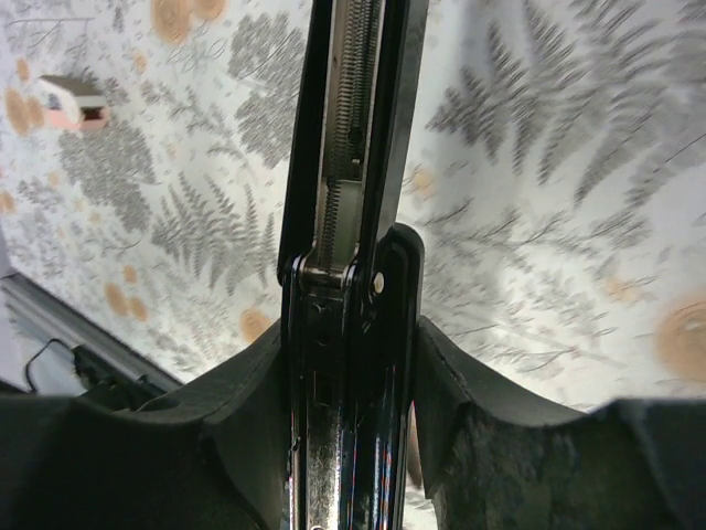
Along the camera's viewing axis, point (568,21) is 0.177 m out.
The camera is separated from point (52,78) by 0.359 m.
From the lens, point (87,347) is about 0.543 m away.
